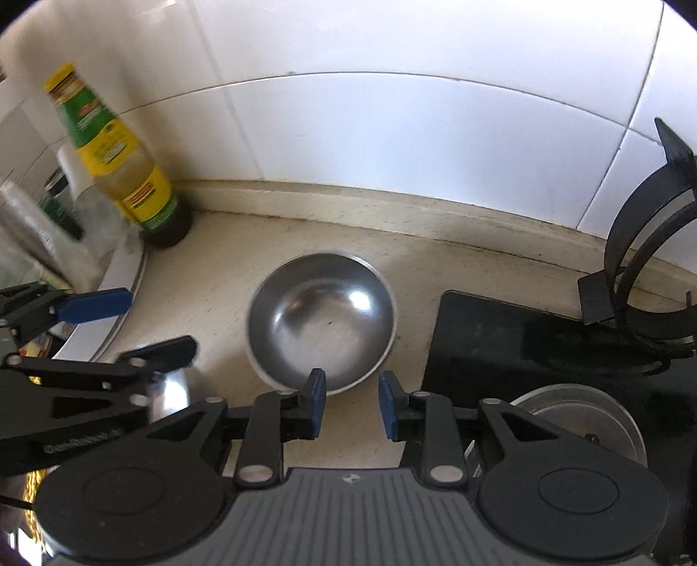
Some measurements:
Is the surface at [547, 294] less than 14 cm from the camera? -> Nope
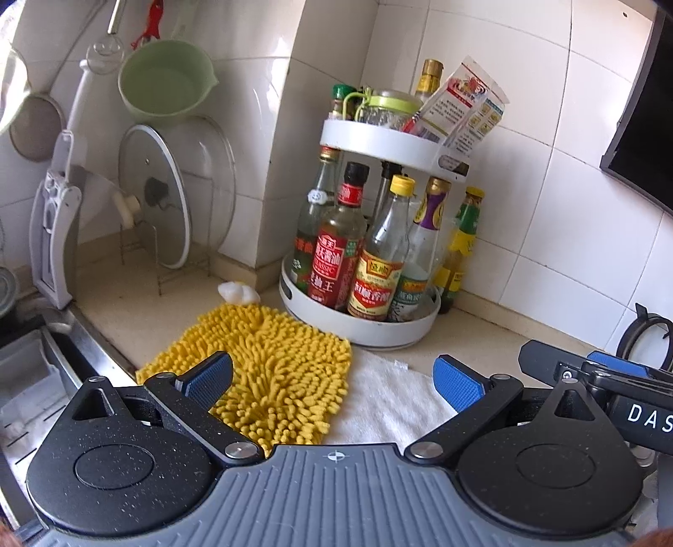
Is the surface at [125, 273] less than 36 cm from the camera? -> Nope
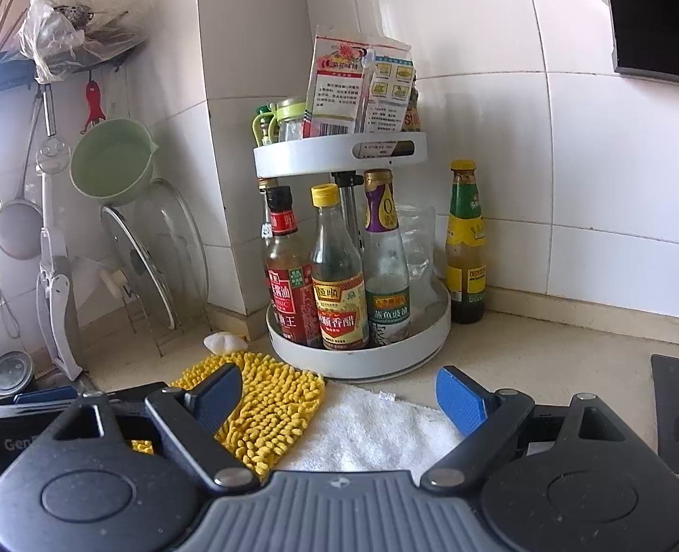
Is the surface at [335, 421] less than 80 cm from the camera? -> Yep
